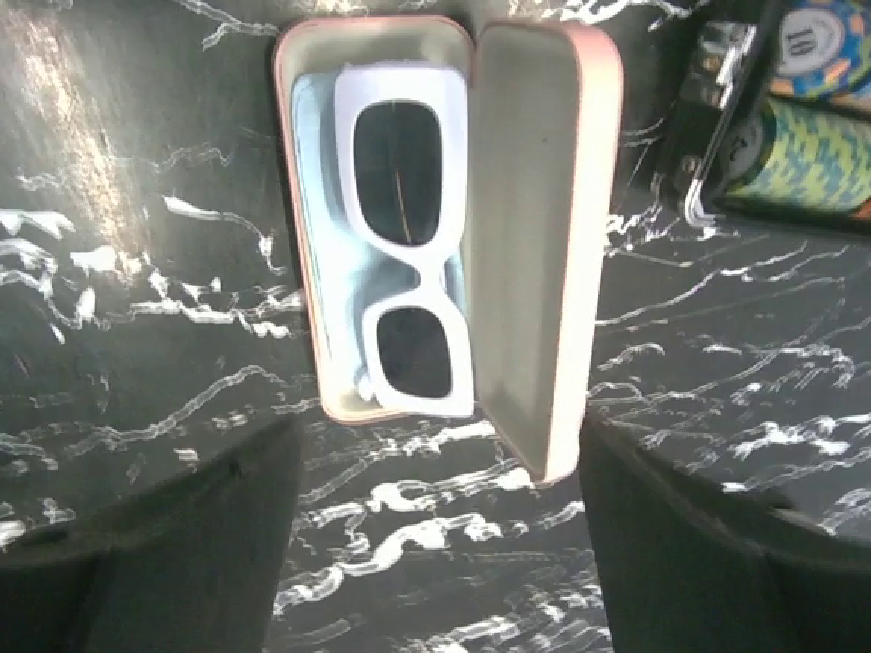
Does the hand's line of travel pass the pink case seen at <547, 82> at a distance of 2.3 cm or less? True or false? false
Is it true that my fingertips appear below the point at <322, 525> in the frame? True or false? False.
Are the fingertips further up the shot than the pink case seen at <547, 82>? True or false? False.
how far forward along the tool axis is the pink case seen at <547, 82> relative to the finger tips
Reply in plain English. Measured along the approach axis, the fingertips are short of the pink case seen at <547, 82> by 0.094 m.
